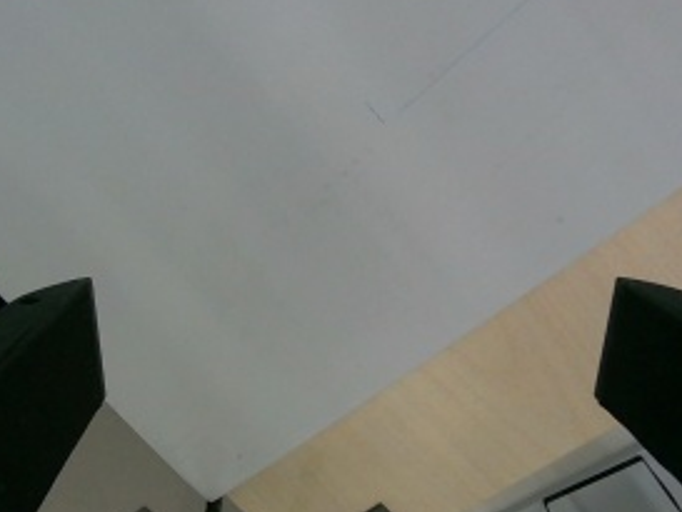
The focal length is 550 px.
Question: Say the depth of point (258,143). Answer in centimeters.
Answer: 32.8 cm

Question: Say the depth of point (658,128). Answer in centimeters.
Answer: 31.7 cm

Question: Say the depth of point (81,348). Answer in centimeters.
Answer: 8.4 cm

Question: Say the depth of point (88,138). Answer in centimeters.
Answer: 33.2 cm

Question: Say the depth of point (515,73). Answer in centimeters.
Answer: 31.3 cm

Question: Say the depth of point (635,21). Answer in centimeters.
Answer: 30.4 cm

